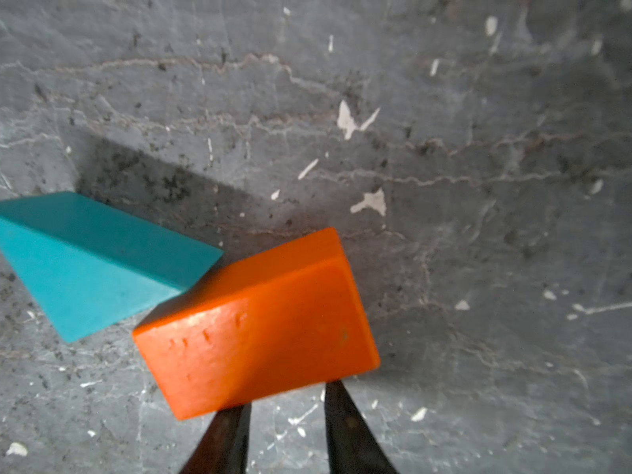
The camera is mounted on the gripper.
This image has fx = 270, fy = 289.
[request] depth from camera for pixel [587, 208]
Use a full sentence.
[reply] In this image, the depth of pixel [587, 208] is roughly 3.4 inches.
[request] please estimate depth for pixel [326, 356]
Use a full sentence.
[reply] The camera sees pixel [326, 356] at a depth of 2.6 inches.
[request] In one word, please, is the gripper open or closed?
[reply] Open
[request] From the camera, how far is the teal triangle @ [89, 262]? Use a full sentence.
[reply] The range from the camera to the teal triangle @ [89, 262] is 2.4 inches.
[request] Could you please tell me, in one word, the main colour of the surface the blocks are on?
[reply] Grey
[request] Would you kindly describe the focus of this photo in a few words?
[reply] Slightly soft, with blurry gripper fingers
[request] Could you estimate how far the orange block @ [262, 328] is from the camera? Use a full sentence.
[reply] The orange block @ [262, 328] sits 2.5 inches from the camera.
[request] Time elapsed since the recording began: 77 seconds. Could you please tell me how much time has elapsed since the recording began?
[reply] 77 seconds have elapsed since the recording began.
